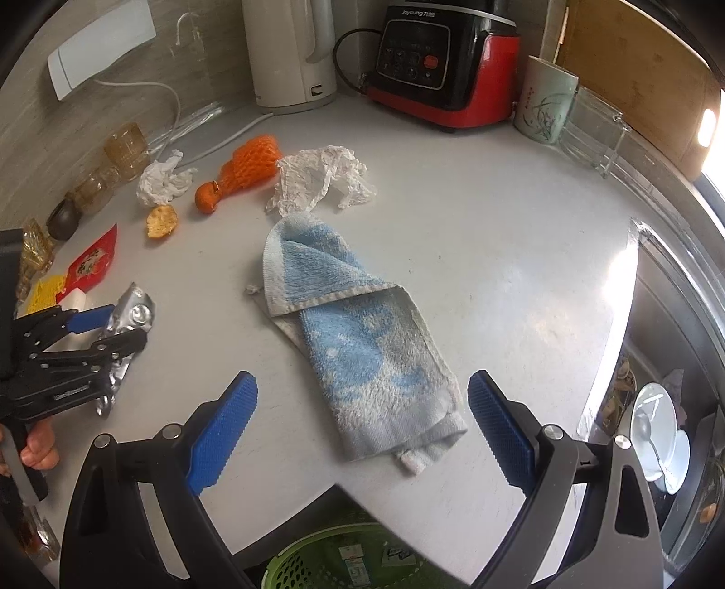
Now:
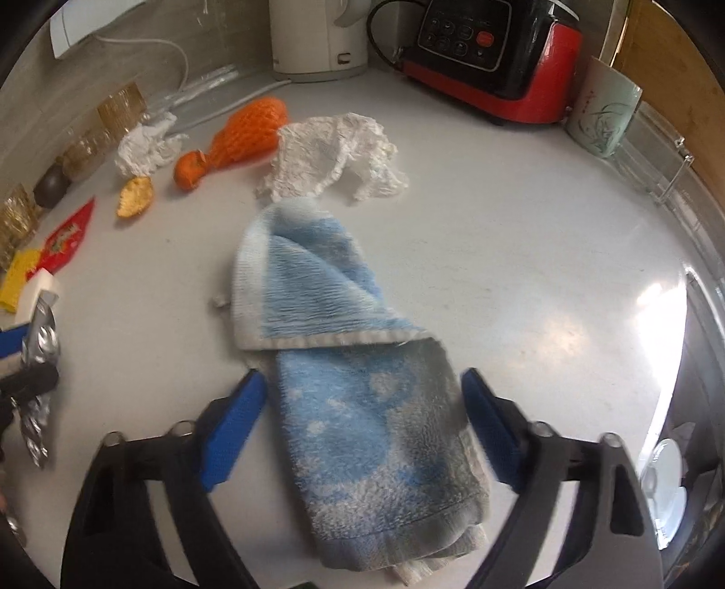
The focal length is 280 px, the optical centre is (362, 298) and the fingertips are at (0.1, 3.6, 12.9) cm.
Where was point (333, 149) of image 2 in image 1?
[320, 174]
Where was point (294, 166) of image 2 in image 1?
[293, 189]
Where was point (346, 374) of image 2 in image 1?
[347, 319]
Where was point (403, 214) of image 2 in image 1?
[375, 215]
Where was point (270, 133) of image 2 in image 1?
[270, 164]
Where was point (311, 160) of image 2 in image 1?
[305, 183]
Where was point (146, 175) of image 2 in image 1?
[167, 204]
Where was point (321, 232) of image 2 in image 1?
[317, 234]
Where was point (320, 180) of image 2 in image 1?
[313, 197]
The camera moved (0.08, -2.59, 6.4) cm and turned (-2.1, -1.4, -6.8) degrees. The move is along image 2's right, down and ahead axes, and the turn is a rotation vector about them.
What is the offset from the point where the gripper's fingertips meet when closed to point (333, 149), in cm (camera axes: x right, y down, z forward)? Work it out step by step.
Match in image 1: (320, 174)
Lens distortion: too large to triangulate
Depth ≈ 15.7 cm
Right of the camera ≈ -1.8 cm
Down from the camera ≈ -9.4 cm
From the fingertips = (right, down, depth) - fingertips = (-1.8, -9.4, 15.7) - (0.1, 3.6, 12.9) = (-1.9, -13.0, 2.8) cm
Between the fingers? no
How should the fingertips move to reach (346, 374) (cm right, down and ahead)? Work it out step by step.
Match in image 1: (347, 319)
Lens distortion: small
Corrected for the turn = (347, 319) rotated by (2.1, 1.4, 6.8) degrees = (352, 307)
Parallax in y = 307 - 374 = -67 px
Pixels from centre = 307 - 298 = 9 px
Depth = (focal length · move down - pixels from centre · move ahead) / parallax = (280 · (-2.59) - 9 · 6.4) / (-67) = (-725.2 - 57.6) / (-67) = -782.8 / (-67) = 11.7 cm
Right of the camera = (x - centre x) · depth / focal length = (346 - 362) · 11.7 / 280 = -0.7 cm
Down from the camera = (y - centre y) · depth / focal length = (374 - 298) · 11.7 / 280 = 3.2 cm
From the fingertips = (right, down, depth) - fingertips = (-0.7, 3.2, 11.7) - (0.1, 3.6, 12.9) = (-0.8, -0.4, -1.2) cm
Between the fingers? yes
